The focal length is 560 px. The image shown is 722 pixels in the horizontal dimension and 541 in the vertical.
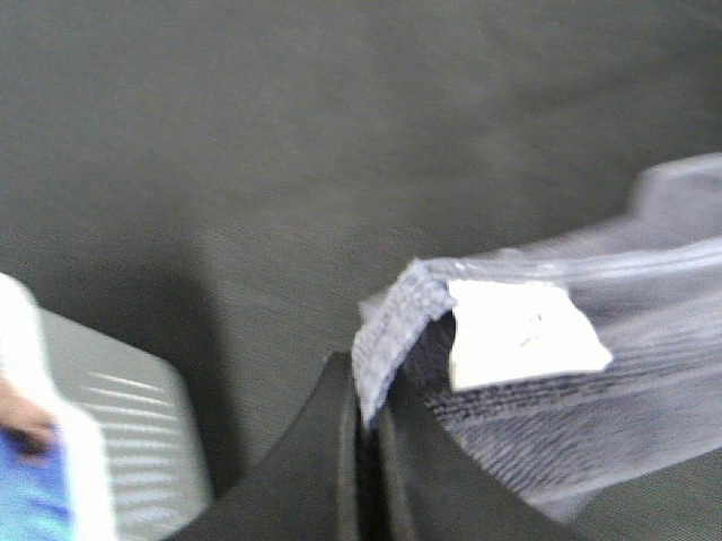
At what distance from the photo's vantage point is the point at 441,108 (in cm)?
41.8

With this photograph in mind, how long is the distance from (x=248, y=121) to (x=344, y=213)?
11.0cm

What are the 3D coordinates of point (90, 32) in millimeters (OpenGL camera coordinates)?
(-230, 183, -482)

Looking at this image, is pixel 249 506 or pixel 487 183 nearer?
pixel 249 506

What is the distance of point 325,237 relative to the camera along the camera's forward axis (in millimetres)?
407

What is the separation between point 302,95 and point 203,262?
0.492 feet

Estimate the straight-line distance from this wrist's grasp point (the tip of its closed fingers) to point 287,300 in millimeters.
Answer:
283

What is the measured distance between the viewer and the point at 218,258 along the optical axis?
41.5 centimetres

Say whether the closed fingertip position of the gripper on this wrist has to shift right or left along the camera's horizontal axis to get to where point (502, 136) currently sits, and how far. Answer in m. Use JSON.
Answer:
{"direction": "right", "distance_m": 0.105}

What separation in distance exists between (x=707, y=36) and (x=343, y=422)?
1.502 ft

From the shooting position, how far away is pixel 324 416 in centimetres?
8.9

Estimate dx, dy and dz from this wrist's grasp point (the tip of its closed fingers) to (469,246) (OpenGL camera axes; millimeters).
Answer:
(78, 31, -268)

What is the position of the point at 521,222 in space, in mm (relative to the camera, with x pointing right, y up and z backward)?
(113, 16, -389)

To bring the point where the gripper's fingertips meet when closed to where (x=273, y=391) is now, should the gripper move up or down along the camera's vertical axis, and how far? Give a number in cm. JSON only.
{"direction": "down", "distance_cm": 6.8}

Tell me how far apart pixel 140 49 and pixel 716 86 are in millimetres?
450

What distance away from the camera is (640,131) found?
1.304 feet

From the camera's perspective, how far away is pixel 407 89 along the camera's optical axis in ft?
1.399

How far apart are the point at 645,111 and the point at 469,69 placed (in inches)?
5.08

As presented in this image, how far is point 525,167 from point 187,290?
0.259m

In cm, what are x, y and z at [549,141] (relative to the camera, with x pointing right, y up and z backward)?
(13.7, 7.5, -40.2)

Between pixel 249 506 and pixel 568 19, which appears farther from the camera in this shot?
pixel 568 19

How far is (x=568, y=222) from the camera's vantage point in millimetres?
385

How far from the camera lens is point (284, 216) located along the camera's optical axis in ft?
1.360

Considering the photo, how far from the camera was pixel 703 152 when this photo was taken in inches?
15.36
